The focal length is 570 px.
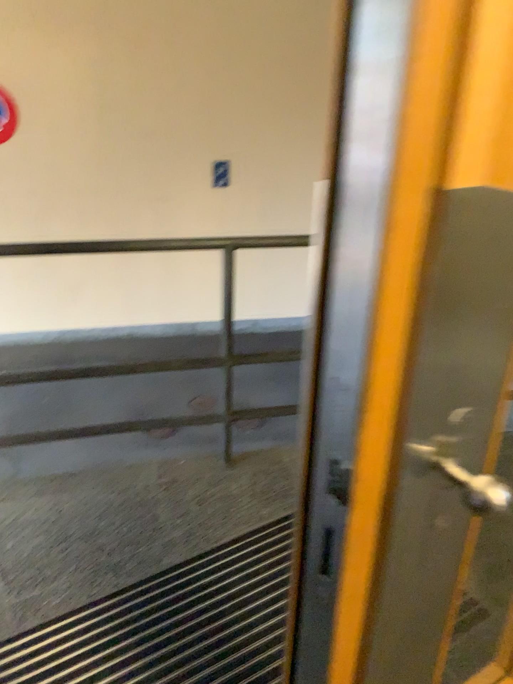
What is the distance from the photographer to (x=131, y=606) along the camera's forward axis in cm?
166

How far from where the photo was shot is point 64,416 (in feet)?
13.8

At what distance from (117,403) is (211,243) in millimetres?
2641

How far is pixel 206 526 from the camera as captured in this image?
196cm

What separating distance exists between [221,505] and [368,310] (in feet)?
5.59

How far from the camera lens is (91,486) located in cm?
212

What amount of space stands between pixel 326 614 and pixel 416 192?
19.9 inches

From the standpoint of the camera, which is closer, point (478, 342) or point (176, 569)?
point (478, 342)

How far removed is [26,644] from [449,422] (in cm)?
144

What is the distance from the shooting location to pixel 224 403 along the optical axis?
2203 mm

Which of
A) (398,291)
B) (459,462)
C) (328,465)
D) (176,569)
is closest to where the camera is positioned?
(398,291)

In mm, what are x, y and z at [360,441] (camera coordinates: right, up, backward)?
(107, -108, -573)

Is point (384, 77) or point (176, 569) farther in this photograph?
point (176, 569)

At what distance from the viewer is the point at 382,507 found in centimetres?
61

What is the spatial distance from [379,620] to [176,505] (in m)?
1.45

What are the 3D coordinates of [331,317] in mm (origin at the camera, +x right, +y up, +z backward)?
(72, 16, -539)

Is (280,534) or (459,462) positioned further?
(280,534)

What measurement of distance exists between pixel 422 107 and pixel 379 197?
8 centimetres

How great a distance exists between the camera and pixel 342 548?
0.63 metres

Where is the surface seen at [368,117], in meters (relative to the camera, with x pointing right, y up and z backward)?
(0.09, 0.17, -0.45)

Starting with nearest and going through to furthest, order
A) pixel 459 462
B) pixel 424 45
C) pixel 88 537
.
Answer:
pixel 424 45 → pixel 459 462 → pixel 88 537

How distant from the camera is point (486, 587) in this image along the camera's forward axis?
1.77 metres

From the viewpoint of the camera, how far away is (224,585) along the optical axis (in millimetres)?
1734
